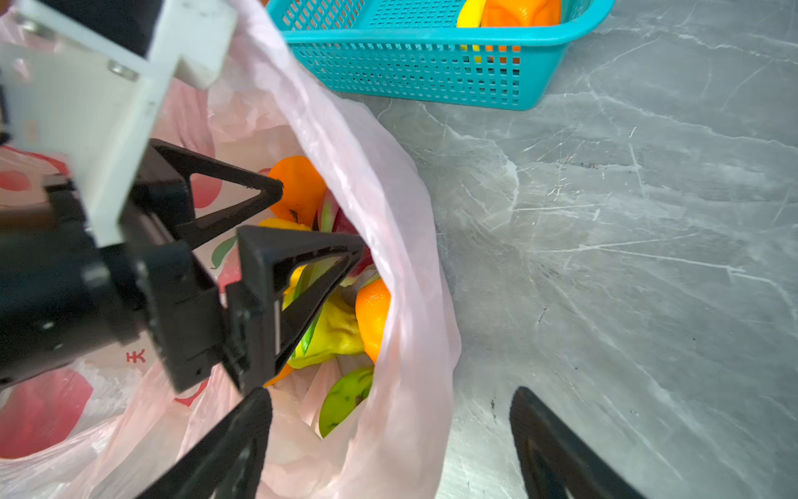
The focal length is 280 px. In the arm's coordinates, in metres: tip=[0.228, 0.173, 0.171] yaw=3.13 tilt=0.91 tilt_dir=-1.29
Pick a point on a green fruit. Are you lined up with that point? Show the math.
Green fruit: at (347, 394)
Where the gripper would land if it went straight down: (452, 378)
Offset right in the image ~ -0.067 m
Offset up in the image ~ -0.008 m
Image right, in the arm's axes = (cos(yaw), sin(yaw)) = (cos(3.13), sin(3.13)) = (-1.000, 0.012)
Image up, in the arm's axes = (-sin(yaw), cos(yaw)) = (-0.012, -1.000)
Move = offset right * image right + offset up * image up = -0.067 * (-1.000, 0.012) + (-0.008) * (-0.012, -1.000) = (0.067, 0.007) m
Target = tip + move = (0.228, 0.173) + (0.067, 0.007) = (0.295, 0.180) m
Length of the move = sqrt(0.067**2 + 0.007**2) = 0.067 m
Lined up (within 0.02 m)? 0.067 >= 0.02, so no
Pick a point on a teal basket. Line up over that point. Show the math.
Teal basket: at (480, 56)
Where the gripper would land if it went straight down: (452, 378)
Offset right in the image ~ 0.055 m
Offset up in the image ~ 0.235 m
Image right, in the arm's axes = (cos(yaw), sin(yaw)) = (cos(3.13), sin(3.13)) = (-1.000, 0.012)
Image up, in the arm's axes = (-sin(yaw), cos(yaw)) = (-0.012, -1.000)
Move = offset right * image right + offset up * image up = 0.055 * (-1.000, 0.012) + 0.235 * (-0.012, -1.000) = (-0.058, -0.234) m
Target = tip + move = (0.228, 0.173) + (-0.058, -0.234) = (0.170, -0.061) m
Length of the move = sqrt((-0.058)**2 + (-0.234)**2) = 0.241 m
Lined up before the move (within 0.02 m)? 0.241 >= 0.02, so no
